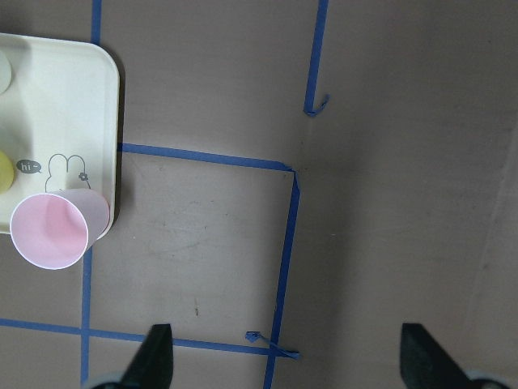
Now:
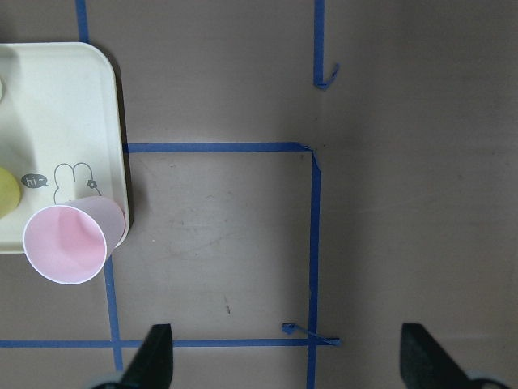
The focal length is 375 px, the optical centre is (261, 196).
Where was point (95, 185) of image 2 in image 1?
[86, 178]
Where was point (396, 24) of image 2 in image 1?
[385, 67]
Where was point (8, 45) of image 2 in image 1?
[22, 37]
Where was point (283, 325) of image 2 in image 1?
[247, 333]
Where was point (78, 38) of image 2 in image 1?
[90, 39]
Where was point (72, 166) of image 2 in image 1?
[67, 157]
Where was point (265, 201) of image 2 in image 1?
[244, 213]
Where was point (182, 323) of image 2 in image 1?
[150, 319]
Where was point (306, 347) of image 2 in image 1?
[266, 356]
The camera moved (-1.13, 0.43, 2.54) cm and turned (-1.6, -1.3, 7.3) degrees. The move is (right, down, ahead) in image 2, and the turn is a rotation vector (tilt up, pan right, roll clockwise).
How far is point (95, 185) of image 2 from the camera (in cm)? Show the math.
Match in image 1: (86, 178)
Lens distortion: small
Corrected for the turn = (86, 178) rotated by (1.6, 1.3, -7.3) degrees = (95, 189)
Shift in y = 189 − 185 = 4 px, too small to triangulate
Depth by eye ≈ 41.6 cm
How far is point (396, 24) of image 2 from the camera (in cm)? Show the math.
Match in image 1: (385, 67)
Lens distortion: small
Corrected for the turn = (385, 67) rotated by (1.6, 1.3, -7.3) degrees = (377, 39)
Shift in x = 377 − 396 = -19 px
Pixels from centre = 377 − 261 = 116 px
Depth = (focal length × move right − pixels from centre × move ahead) / shift = (375 × (-1.13) − 116 × 2.54) / (-19) = (-423.75 − 294.64) / (-19) = -718.39 / (-19) = 37.8 cm
